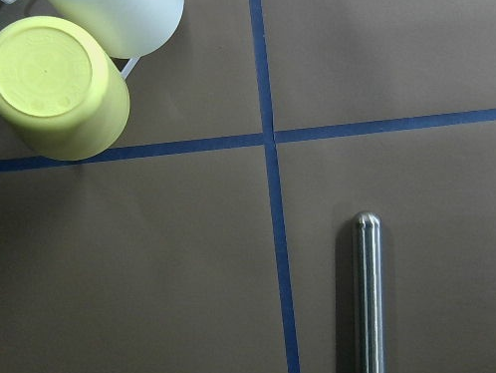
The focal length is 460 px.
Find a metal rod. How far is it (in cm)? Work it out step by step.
Location: (371, 357)
Opposite edges: (356, 300), (382, 299)
Apparent size = √((382 − 356)² + (300 − 299)²) = 26 px
Physical size ≈ 2.0 cm
Depth = focal length × physical size / apparent size = 460 × 2.0 / 26 = 35.4 cm
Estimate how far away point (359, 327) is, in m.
0.365
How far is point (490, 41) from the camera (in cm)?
38.5
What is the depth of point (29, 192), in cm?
37.5
